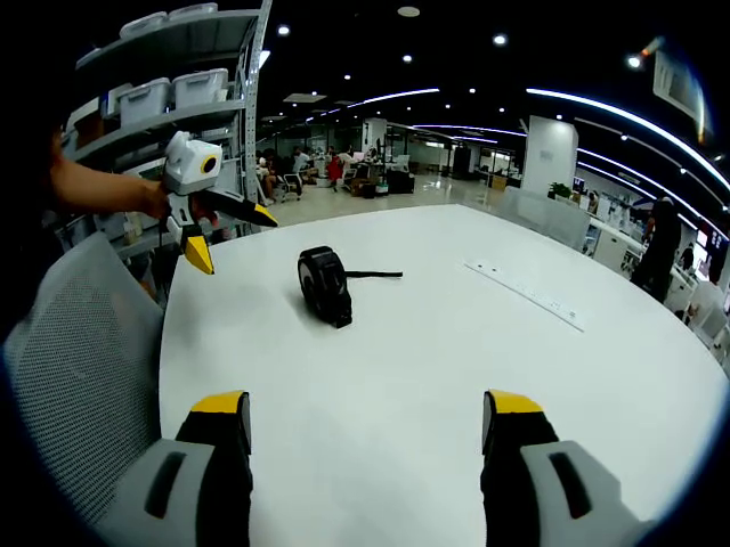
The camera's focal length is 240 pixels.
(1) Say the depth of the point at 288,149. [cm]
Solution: About 534.7 cm
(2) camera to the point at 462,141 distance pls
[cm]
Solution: About 524.0 cm
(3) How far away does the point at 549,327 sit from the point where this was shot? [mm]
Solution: About 321 mm
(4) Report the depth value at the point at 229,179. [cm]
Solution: About 104.7 cm
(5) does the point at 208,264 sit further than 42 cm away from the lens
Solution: No
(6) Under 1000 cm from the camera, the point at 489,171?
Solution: Yes
